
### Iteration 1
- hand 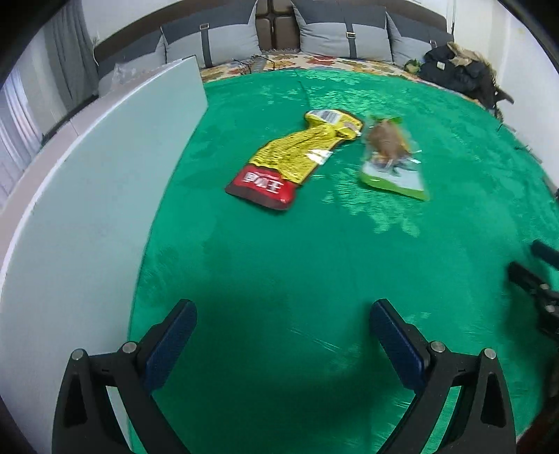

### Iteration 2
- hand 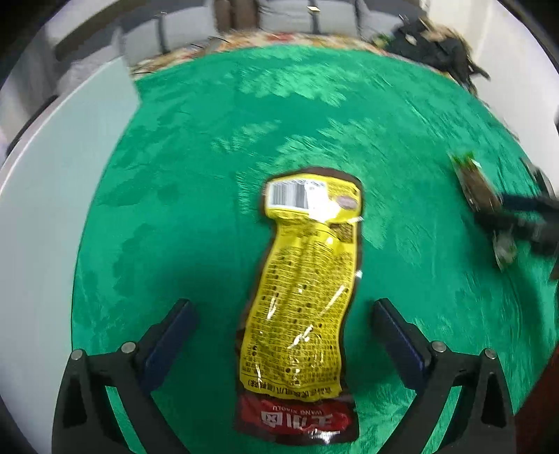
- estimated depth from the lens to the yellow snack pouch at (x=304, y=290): 9.8 cm
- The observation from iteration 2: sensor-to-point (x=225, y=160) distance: 16.3 cm
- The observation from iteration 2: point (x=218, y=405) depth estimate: 8.8 cm
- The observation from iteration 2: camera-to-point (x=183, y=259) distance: 12.6 cm
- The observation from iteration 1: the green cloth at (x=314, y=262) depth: 13.4 cm
